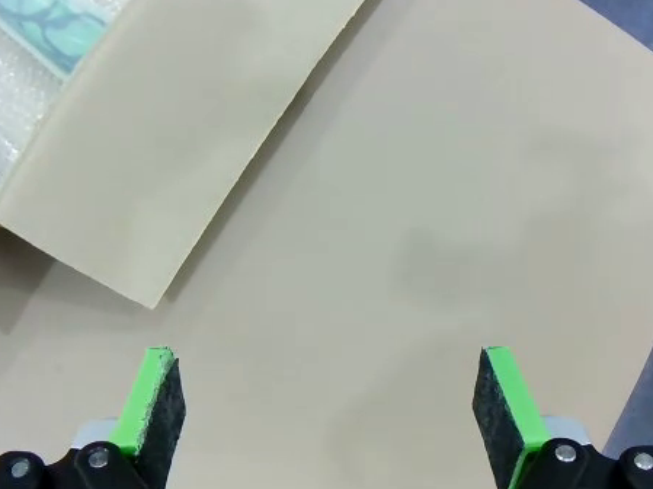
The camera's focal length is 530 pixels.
[request] For the log: distance between the spot at pixel x=487, y=104 and the spot at pixel x=138, y=416 in cm? A rough figure will do.
[reply] 35cm
[request] Hey, which is nearer the camera, the spot at pixel x=181, y=300 or the spot at pixel x=108, y=194?
[reply] the spot at pixel x=108, y=194
[request] Give me the depth of the spot at pixel x=138, y=416. Measure in cm. A rough figure will do.
[reply] 11cm
